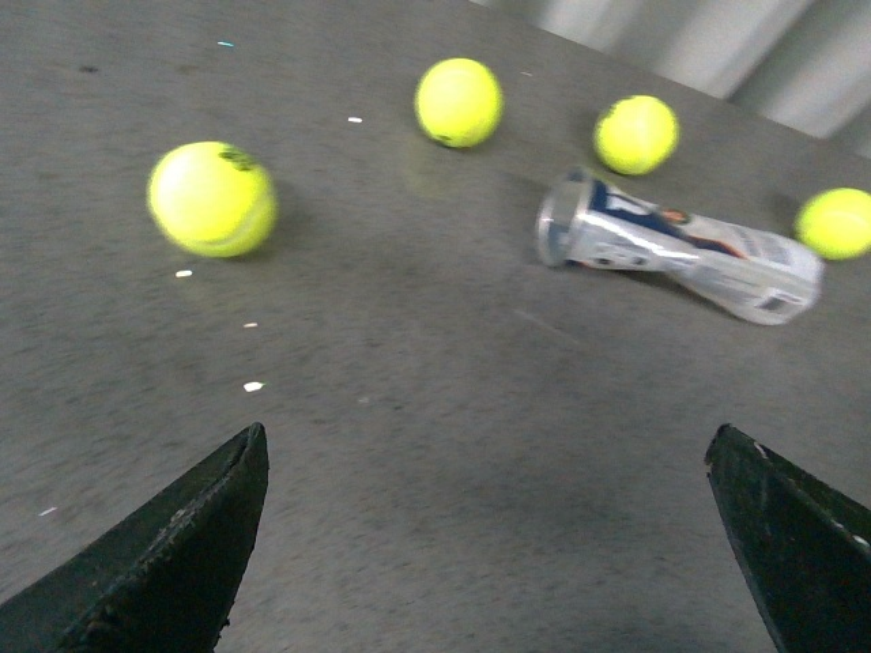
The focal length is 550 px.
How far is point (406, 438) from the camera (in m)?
0.314
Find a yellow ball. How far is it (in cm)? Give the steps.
Position in the image: (212, 204)
Edges: (149, 199), (275, 199)
Size in the image = 275 - 149 = 126 px
Real size: about 6.7 cm
Depth = focal length * real size / size in the image = 550 * 6.7 / 126 = 29.2 cm
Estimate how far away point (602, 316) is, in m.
0.409
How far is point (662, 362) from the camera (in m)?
0.406
